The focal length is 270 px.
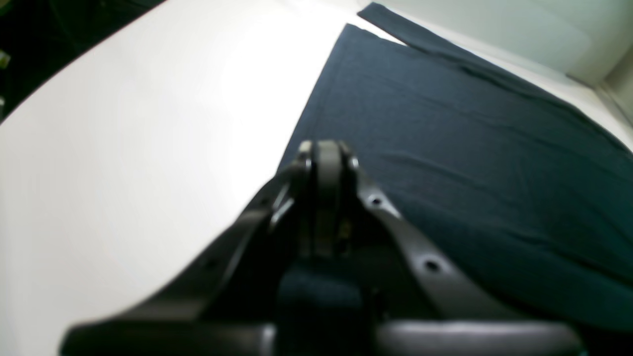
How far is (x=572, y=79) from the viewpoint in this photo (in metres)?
0.757

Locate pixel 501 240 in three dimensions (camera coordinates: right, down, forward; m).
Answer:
(0.188, 0.063, 0.280)

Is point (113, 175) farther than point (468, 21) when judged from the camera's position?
No

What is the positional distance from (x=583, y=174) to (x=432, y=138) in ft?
0.821

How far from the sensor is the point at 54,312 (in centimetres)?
15.4

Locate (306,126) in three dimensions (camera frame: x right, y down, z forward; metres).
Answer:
(-0.018, -0.063, 0.317)

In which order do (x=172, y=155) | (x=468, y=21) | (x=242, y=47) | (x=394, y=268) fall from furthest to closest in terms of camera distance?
(x=468, y=21), (x=242, y=47), (x=172, y=155), (x=394, y=268)

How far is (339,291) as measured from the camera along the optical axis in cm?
20.4

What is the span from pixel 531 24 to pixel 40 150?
0.972 metres

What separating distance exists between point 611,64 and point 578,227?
0.769m

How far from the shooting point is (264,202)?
0.087 m

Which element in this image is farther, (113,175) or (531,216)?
(531,216)

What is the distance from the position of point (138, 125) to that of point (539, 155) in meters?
0.526

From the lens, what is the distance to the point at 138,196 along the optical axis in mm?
212

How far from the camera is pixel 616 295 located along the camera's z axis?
26.8cm

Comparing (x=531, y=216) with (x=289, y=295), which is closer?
(x=289, y=295)

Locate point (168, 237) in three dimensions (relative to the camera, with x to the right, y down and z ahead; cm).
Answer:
(-11.3, 4.2, 19.9)

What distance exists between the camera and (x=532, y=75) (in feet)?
2.221

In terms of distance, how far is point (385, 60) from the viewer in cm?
48.3

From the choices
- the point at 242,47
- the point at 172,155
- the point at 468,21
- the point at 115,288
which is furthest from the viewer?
the point at 468,21

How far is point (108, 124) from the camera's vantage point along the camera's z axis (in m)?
0.246

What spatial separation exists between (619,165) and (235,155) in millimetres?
615

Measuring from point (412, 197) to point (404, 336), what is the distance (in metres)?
0.263
